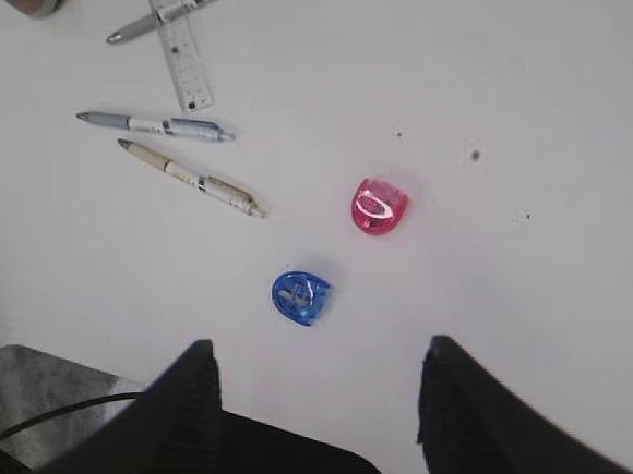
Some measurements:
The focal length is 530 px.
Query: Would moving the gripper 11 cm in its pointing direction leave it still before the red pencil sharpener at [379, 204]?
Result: Yes
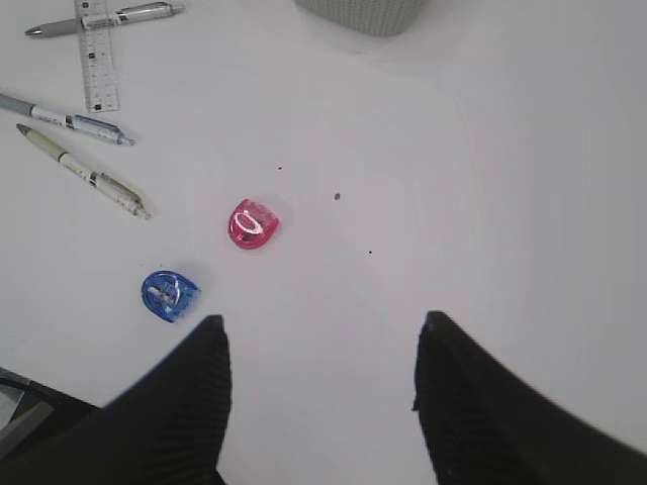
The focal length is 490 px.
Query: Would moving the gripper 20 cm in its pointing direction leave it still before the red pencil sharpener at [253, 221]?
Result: Yes
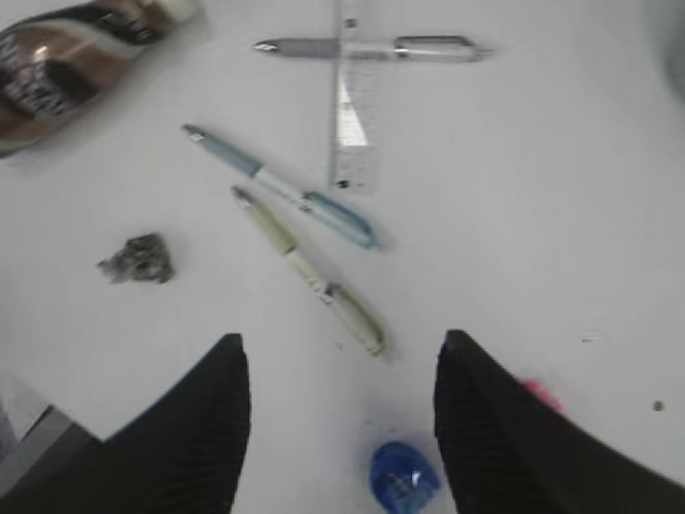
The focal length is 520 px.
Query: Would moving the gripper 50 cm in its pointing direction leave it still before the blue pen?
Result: No
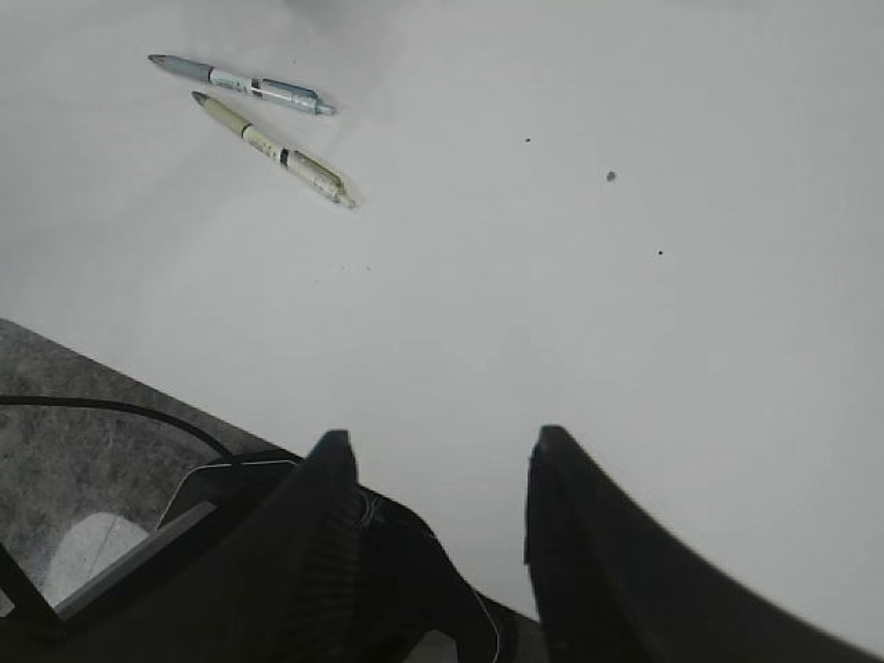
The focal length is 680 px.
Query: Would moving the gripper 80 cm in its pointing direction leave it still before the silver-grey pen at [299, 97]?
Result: No
